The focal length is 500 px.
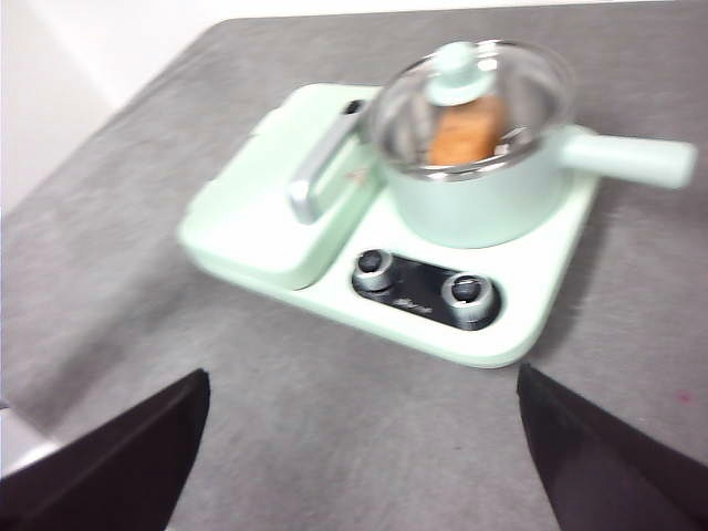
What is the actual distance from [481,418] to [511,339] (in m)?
0.072

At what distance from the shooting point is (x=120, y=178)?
2.504 feet

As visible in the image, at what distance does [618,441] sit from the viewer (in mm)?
84

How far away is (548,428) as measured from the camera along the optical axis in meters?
0.103

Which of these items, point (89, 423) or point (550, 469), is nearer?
point (550, 469)

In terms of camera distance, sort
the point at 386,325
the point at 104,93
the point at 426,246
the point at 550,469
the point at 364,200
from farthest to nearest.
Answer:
the point at 104,93 > the point at 364,200 > the point at 426,246 > the point at 386,325 > the point at 550,469

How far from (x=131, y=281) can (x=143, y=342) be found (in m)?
0.103

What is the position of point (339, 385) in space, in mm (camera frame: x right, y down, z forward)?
(-21, 107, 436)

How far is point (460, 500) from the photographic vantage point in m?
0.352

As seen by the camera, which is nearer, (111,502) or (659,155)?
(111,502)

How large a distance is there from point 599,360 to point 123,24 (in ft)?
4.291

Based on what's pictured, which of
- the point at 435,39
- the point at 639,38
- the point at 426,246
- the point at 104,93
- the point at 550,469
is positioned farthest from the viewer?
the point at 104,93

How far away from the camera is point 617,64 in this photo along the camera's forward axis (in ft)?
1.932

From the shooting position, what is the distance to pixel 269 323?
0.502 metres

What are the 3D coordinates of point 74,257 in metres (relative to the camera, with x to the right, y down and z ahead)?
(-0.386, -0.009, 0.673)

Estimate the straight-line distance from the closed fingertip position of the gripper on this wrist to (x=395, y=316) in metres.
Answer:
0.276

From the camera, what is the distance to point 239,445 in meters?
0.429

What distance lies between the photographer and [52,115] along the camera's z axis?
1.420 m

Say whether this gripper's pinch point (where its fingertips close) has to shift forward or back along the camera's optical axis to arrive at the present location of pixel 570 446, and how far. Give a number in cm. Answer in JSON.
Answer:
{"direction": "back", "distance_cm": 2.8}

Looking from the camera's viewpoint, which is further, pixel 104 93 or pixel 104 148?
pixel 104 93

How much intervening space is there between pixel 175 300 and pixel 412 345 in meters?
0.301

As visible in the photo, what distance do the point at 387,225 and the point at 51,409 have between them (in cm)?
39.6

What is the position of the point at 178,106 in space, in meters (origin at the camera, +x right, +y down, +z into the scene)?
(-0.315, -0.269, 0.856)

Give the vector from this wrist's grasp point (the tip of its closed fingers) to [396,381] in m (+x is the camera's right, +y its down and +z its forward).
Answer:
(0.028, 0.070, 0.299)

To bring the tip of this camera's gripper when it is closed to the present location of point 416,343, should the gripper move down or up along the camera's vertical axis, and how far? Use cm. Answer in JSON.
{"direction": "down", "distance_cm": 3.3}

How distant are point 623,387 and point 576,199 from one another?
15.3 centimetres

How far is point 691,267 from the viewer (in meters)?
0.408
